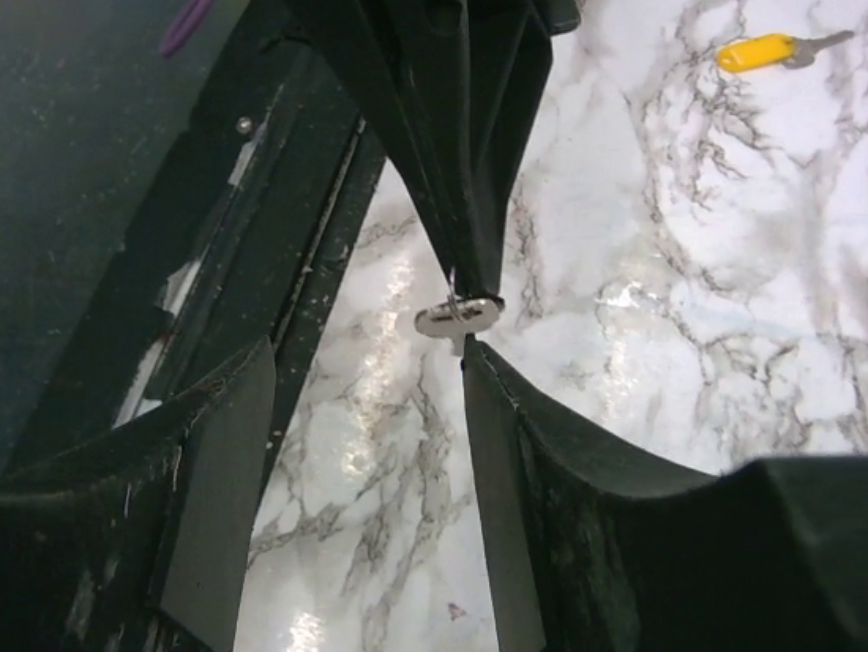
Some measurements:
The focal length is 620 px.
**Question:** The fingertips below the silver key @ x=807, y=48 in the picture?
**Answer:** yep

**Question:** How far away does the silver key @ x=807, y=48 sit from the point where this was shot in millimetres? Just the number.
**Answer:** 403

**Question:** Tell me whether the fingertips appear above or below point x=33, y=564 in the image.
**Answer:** above

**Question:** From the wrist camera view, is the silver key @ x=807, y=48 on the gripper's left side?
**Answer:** nope

